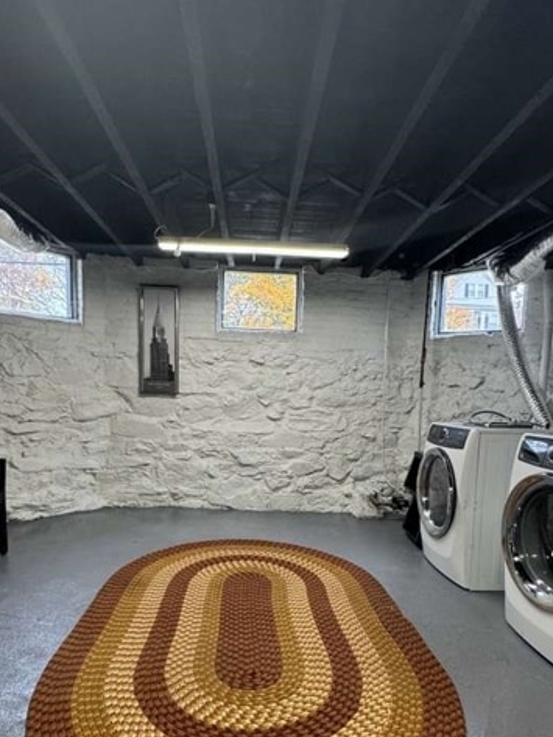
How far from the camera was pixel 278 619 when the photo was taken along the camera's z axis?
7.71 ft

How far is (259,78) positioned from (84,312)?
302cm

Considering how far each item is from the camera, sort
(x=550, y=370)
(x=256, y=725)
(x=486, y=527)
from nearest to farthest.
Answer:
(x=256, y=725)
(x=486, y=527)
(x=550, y=370)

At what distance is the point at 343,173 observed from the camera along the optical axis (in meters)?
3.05

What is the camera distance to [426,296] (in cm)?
490

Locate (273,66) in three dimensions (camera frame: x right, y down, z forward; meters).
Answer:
(-0.02, -1.16, 2.17)

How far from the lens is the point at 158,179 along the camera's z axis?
10.4 feet

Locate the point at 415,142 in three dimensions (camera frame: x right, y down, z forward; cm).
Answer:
(69, -109, 269)

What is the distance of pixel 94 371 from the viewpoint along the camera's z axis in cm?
460

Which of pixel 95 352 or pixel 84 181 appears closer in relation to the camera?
pixel 84 181

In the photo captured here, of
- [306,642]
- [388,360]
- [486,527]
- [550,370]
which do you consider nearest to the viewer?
[306,642]

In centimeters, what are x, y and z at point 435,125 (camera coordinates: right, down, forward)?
(74, -109, 253)

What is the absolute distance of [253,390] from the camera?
478cm

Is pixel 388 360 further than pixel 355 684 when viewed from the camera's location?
Yes

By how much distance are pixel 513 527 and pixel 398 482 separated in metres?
2.46

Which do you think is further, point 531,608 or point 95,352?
point 95,352

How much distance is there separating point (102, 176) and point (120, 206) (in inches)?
16.9

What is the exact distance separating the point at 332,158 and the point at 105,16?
1.30 meters

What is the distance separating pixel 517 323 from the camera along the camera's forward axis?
14.1ft

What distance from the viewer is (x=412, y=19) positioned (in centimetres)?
193

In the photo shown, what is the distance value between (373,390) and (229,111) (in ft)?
9.80

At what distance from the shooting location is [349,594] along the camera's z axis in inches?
105

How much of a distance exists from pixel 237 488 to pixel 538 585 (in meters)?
2.99
